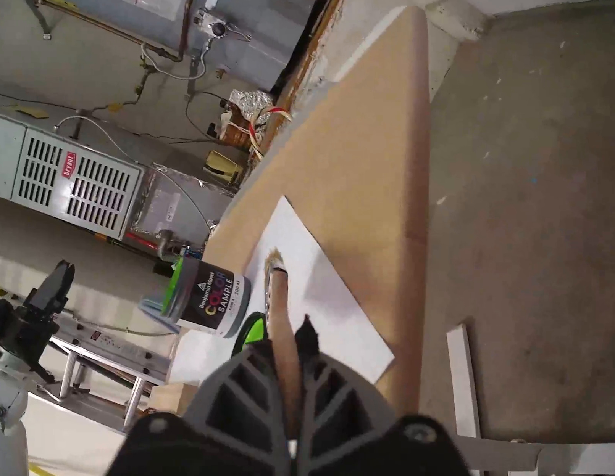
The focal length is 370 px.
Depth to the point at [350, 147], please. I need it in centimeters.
29.4 cm.
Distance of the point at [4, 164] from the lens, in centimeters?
137.9 cm.
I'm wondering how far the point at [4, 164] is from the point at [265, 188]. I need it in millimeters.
1524 mm.
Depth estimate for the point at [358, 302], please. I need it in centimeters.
20.4 cm.
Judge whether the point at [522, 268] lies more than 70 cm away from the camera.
Yep.
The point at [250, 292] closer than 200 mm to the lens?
Nope.
